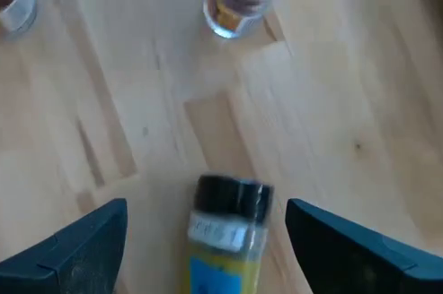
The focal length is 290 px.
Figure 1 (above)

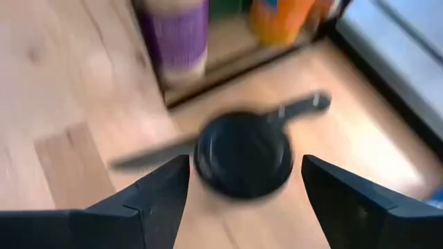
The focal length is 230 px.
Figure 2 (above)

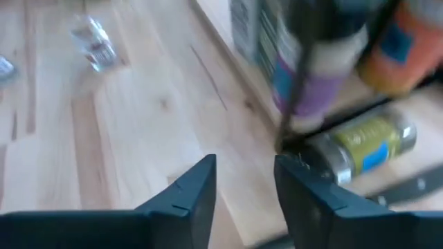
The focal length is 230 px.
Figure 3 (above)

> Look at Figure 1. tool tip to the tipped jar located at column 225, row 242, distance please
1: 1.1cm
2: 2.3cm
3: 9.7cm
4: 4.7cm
4
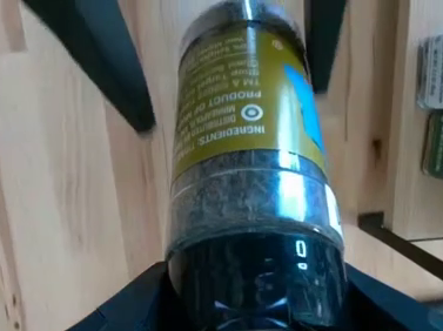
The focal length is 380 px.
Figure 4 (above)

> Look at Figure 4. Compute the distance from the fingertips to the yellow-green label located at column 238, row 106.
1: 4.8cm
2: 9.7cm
1
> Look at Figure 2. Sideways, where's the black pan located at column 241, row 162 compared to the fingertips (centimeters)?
left: 0.3cm
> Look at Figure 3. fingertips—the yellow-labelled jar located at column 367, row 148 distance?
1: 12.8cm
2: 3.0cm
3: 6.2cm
1
